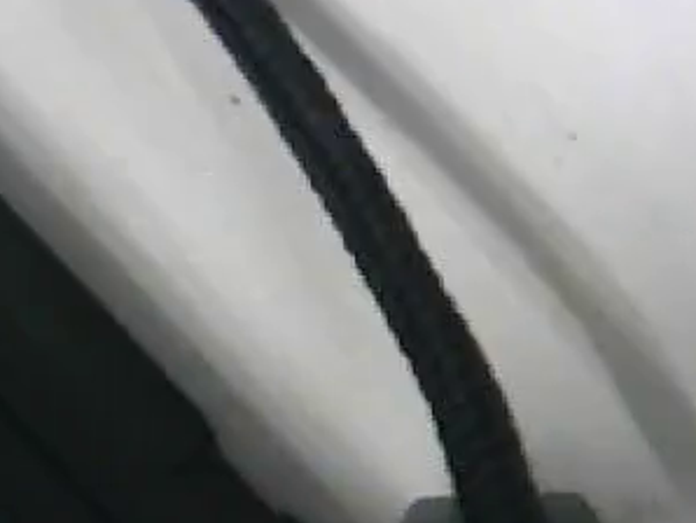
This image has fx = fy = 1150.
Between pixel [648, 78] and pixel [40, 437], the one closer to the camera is pixel [648, 78].
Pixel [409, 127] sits 12.2 cm from the camera.
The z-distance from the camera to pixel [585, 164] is 11.4 cm.
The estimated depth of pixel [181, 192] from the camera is 13.9 cm.
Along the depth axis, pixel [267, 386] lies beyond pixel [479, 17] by 2.8 cm.
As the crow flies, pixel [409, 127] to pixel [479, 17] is 1.4 cm.
